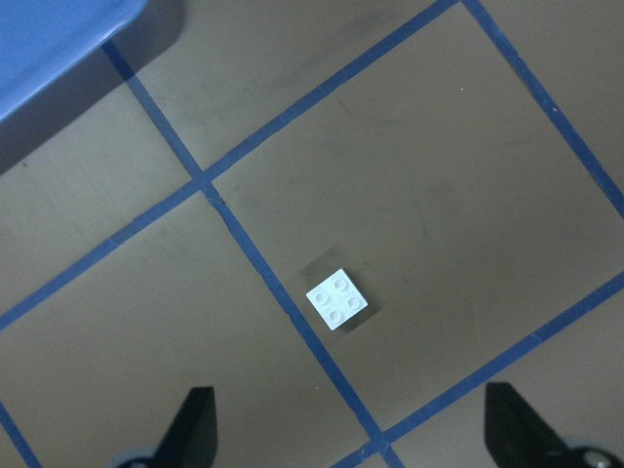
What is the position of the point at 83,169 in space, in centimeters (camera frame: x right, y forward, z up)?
(-17.9, 35.2, 5.0)

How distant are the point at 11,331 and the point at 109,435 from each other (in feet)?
0.37

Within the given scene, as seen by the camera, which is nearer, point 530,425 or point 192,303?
point 530,425

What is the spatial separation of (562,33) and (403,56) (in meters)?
0.11

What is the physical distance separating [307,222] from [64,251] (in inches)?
7.53

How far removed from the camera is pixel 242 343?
1.123ft

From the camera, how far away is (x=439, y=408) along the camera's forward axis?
330 millimetres

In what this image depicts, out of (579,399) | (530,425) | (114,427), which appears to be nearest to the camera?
(530,425)

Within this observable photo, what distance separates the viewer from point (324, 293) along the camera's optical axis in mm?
315

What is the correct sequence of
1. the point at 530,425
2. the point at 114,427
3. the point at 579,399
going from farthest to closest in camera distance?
the point at 114,427, the point at 579,399, the point at 530,425

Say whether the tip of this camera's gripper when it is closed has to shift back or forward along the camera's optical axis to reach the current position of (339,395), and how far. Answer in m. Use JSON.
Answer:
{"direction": "forward", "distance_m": 0.176}

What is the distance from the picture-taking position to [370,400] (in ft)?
1.10

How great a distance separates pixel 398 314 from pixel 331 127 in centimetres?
14.7

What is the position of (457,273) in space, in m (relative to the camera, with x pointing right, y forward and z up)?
(0.104, 0.330, -0.029)

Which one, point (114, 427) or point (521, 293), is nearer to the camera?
point (521, 293)

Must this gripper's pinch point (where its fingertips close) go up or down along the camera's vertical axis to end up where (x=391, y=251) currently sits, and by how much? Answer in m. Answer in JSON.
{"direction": "up", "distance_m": 0.045}

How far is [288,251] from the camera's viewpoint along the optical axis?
34.0cm

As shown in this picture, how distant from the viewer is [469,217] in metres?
0.33

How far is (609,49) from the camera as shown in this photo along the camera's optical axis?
12.62 inches

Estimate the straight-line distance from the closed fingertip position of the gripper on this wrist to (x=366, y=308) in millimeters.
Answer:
177

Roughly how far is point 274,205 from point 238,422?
0.17m

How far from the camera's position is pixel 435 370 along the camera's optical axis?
331 mm

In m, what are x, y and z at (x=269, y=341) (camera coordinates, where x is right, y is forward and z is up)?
(-0.033, 0.341, -0.081)

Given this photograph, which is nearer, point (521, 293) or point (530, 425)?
point (530, 425)

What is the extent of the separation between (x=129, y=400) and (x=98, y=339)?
0.171ft

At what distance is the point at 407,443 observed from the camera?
1.090ft

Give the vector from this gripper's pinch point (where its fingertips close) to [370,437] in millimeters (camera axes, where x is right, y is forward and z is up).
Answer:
(30, 174, -92)
